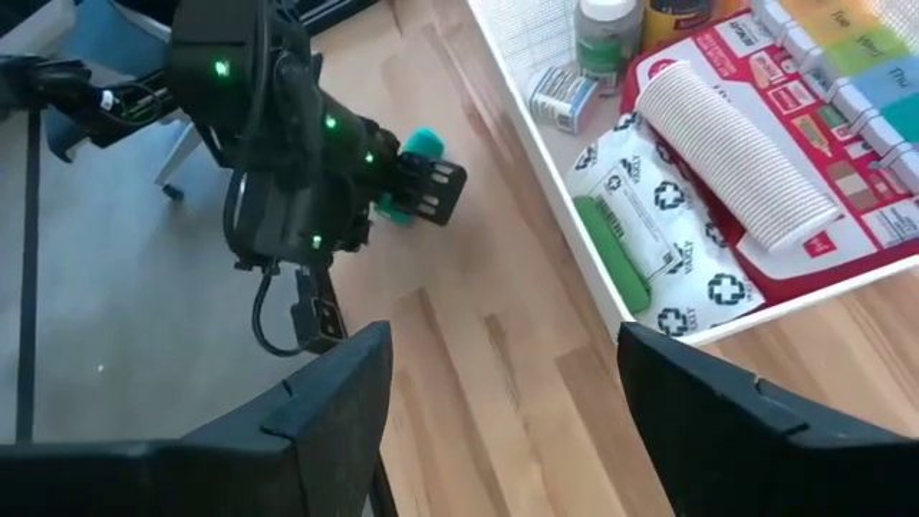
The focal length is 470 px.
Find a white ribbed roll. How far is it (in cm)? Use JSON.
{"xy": [733, 144], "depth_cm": 33.0}
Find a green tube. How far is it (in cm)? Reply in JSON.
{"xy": [610, 247], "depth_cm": 36.6}
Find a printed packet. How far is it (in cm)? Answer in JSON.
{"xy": [648, 216], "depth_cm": 35.8}
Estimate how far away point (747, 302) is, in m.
0.307
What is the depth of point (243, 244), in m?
0.310
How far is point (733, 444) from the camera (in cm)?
6.7
